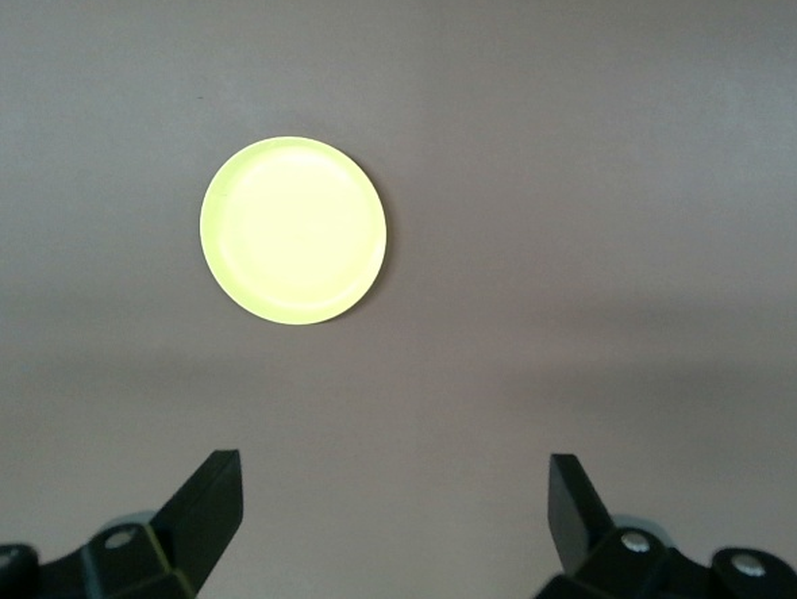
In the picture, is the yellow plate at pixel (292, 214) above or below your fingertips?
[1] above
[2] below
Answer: 1
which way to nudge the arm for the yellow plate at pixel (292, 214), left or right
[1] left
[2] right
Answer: 1
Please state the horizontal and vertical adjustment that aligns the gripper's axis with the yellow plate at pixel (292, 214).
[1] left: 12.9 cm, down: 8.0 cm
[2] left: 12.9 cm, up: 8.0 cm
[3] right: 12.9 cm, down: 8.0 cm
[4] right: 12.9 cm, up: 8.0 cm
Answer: 2
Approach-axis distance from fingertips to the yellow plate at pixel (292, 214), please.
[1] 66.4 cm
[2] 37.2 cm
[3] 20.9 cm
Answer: 2
